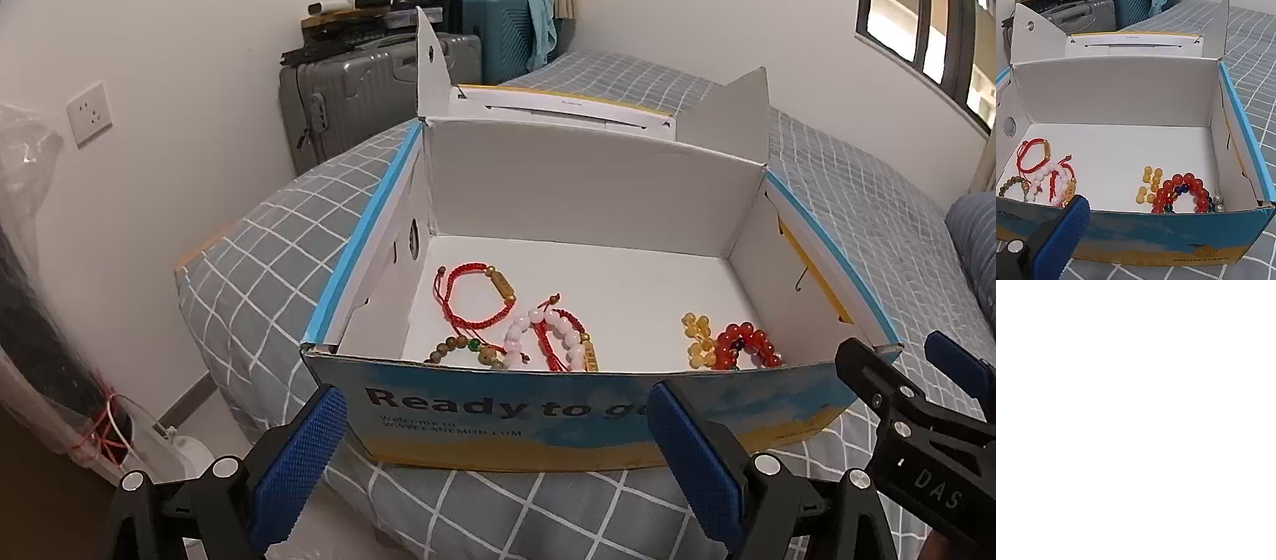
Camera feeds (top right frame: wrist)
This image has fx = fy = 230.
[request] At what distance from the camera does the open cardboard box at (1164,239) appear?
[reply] 0.158 m
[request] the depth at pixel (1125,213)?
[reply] 0.136 m
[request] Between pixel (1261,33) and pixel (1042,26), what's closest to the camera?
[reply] pixel (1042,26)
